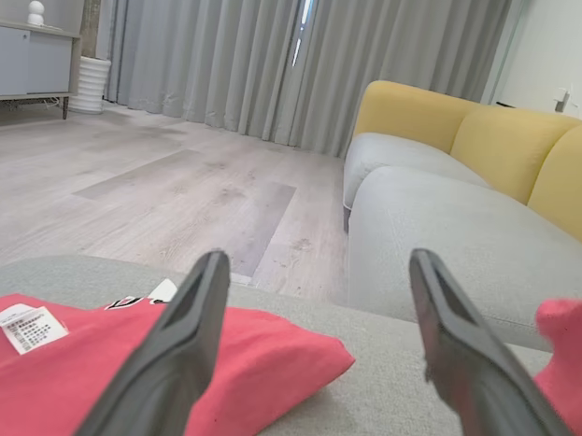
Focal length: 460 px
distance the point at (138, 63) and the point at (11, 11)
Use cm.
113.1 cm.
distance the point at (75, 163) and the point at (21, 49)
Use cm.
72.9 cm.
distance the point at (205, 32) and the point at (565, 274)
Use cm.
338.8 cm.
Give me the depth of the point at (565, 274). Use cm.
75.7 cm.
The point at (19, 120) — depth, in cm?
249.0 cm.
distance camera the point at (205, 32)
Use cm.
356.6 cm.
